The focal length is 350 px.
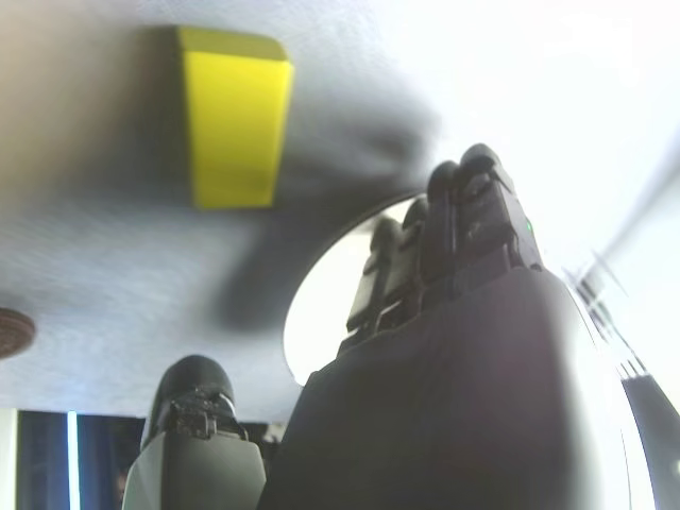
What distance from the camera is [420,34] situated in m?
0.144

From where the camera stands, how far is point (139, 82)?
0.124 meters

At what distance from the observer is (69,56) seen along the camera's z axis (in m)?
0.112

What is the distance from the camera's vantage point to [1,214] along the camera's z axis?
0.139 metres

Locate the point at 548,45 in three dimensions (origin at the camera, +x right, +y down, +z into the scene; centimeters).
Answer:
(9.0, -11.0, 16.8)

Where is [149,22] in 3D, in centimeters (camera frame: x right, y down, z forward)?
(-7.0, -8.2, 11.2)

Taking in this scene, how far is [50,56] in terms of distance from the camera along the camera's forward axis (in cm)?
11.0

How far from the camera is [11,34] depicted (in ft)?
0.333

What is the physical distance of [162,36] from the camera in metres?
0.116

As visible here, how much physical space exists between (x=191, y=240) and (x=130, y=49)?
9.0cm

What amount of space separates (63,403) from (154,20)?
27.8 centimetres

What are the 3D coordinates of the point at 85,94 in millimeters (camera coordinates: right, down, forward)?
(-98, -63, 121)

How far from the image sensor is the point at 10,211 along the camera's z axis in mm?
140

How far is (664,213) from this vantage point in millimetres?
395
